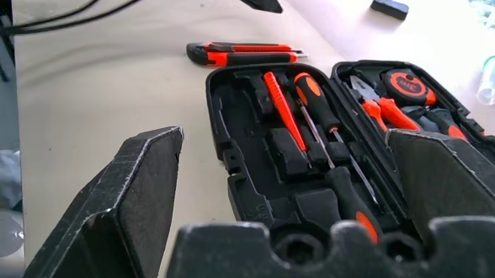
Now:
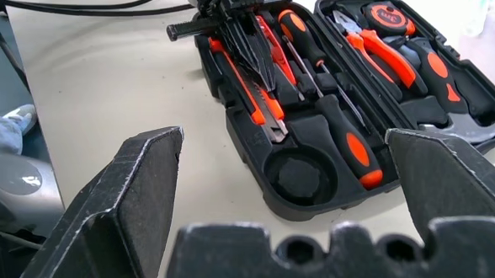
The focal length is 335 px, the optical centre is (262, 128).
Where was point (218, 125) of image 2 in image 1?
[219, 192]
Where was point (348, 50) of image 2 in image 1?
[363, 118]
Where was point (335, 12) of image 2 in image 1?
[352, 77]
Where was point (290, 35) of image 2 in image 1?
[304, 99]
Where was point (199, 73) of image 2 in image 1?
[206, 133]
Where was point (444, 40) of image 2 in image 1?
[467, 112]
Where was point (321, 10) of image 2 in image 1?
[338, 75]
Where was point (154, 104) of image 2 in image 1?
hidden
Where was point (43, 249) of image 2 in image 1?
on the gripper
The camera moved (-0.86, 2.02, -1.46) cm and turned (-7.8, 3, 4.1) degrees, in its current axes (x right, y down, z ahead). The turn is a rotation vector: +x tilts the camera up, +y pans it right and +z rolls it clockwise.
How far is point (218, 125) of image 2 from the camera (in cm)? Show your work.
Match in image 1: (219, 192)
Lens distortion: small
With the camera's turn undone = (219, 192) rotated by (7.8, -3, -4.1) degrees = (205, 149)
Shift in y = 149 - 125 = 24 px
Pixels from centre = 149 - 128 = 21 px
Depth = (focal length · move down - pixels from centre · move ahead) / shift = (335 · 2.02 - 21 · (-1.46)) / 24 = (676.7 - (-30.66)) / 24 = 707.36 / 24 = 29.5 cm
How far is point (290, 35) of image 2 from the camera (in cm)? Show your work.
Match in image 1: (304, 99)
Lens distortion: small
With the camera's turn undone = (304, 99) rotated by (7.8, -3, -4.1) degrees = (283, 50)
Shift in y = 50 - 35 = 15 px
Pixels from centre = 50 - 128 = -78 px
Depth = (focal length · move down - pixels from centre · move ahead) / shift = (335 · 2.02 - (-78) · (-1.46)) / 15 = (676.7 - 113.88) / 15 = 562.82 / 15 = 37.5 cm
